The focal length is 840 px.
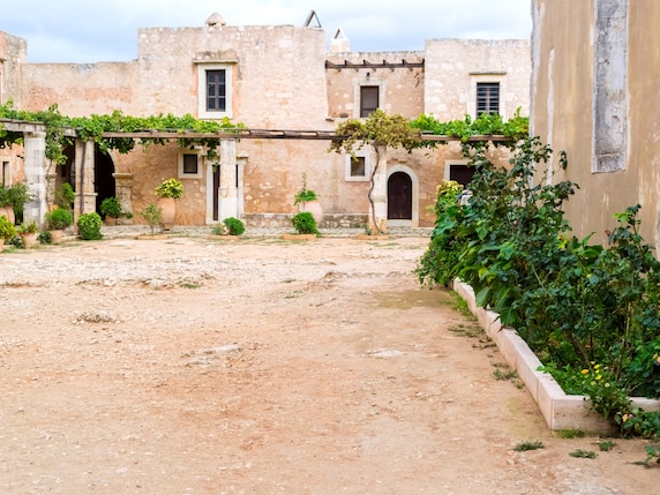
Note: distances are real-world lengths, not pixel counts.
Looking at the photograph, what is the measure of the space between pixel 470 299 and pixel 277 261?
796cm

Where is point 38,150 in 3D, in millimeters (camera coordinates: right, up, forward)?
(-7620, 2535, 22001)

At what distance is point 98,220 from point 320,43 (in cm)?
1068

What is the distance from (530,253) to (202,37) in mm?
24812

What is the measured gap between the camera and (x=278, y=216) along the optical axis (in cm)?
2899

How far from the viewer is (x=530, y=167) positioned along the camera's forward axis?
8869mm

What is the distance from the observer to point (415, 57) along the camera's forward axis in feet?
97.5

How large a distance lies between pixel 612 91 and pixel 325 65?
21933mm

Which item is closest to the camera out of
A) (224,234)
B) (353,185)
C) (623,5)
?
(623,5)

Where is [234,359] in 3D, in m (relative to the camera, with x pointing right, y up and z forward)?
(-0.84, -0.99, 7.47)

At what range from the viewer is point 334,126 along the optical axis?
2960 cm

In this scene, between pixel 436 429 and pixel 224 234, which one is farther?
pixel 224 234

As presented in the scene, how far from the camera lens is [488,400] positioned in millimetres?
5865

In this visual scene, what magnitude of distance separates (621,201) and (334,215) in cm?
2169

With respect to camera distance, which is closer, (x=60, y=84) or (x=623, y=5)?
(x=623, y=5)

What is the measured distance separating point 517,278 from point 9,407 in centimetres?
397

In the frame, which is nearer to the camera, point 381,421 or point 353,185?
point 381,421

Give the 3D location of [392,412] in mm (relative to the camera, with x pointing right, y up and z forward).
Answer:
(424, -1112, 5691)

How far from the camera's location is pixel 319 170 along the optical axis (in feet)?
96.8

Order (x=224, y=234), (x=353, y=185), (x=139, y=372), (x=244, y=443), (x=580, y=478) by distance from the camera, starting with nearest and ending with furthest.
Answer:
(x=580, y=478) → (x=244, y=443) → (x=139, y=372) → (x=224, y=234) → (x=353, y=185)

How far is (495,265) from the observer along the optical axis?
23.0ft

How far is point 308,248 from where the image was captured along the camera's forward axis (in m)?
20.8

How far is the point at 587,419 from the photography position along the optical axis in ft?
16.7
